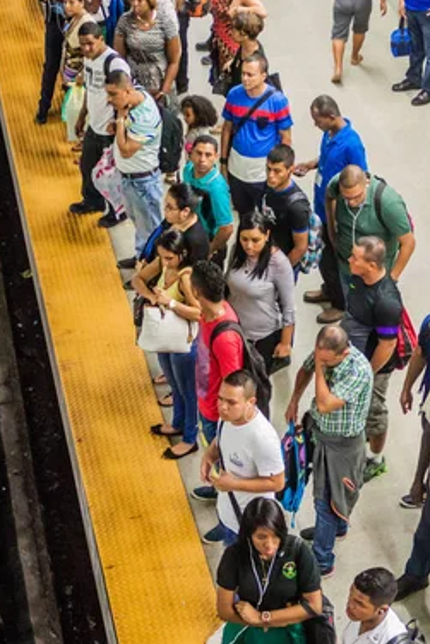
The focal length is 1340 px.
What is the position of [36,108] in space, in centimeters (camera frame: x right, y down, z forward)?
(-151, -181, 1139)

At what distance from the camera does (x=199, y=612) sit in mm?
6814

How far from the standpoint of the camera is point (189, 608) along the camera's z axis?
6841 mm

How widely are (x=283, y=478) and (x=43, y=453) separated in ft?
12.5

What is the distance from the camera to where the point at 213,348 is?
6.40m

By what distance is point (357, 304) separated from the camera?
22.1ft

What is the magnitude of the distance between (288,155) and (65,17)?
328 cm

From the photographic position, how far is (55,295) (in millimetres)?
9187

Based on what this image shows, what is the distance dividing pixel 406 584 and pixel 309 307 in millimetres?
2612

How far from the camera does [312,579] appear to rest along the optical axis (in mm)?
5189

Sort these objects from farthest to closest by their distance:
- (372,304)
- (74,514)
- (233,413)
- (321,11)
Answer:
(321,11) → (74,514) → (372,304) → (233,413)

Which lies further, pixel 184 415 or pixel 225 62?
pixel 225 62

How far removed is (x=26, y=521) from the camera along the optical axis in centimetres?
878

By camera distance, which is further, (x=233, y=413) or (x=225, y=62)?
(x=225, y=62)

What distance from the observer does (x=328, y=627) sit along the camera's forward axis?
5363mm

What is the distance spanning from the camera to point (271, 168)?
735 centimetres

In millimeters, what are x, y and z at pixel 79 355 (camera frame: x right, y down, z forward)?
(-871, 215, 8628)

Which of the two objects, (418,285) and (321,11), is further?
(321,11)

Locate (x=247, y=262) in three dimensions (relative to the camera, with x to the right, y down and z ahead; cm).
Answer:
(17, -30, 691)

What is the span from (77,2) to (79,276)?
1865mm

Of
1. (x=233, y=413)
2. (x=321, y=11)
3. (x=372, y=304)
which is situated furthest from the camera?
(x=321, y=11)

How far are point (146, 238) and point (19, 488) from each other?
74.9 inches

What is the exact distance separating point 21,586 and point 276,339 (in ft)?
7.84
